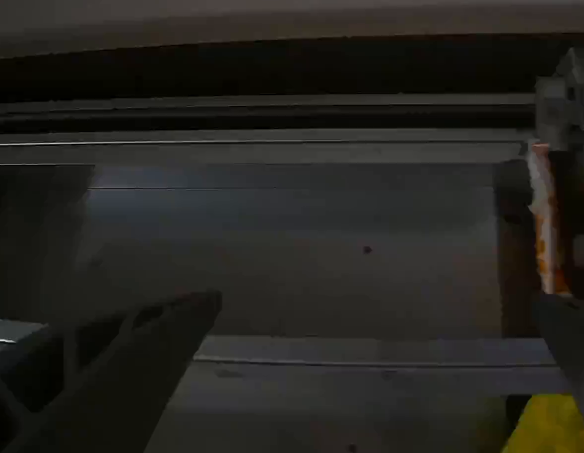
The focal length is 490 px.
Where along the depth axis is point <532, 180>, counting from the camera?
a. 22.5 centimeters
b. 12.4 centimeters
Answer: a. 22.5 centimeters
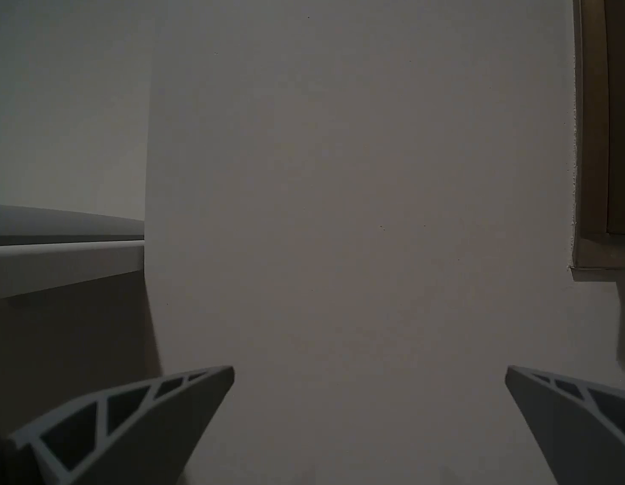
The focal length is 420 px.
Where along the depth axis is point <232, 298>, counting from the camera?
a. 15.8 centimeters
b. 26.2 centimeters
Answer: b. 26.2 centimeters
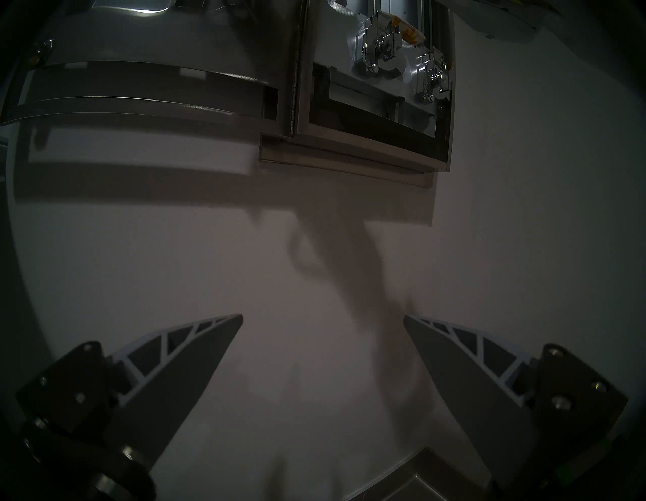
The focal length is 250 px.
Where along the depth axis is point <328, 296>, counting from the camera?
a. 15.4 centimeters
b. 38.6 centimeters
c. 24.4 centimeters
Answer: b. 38.6 centimeters
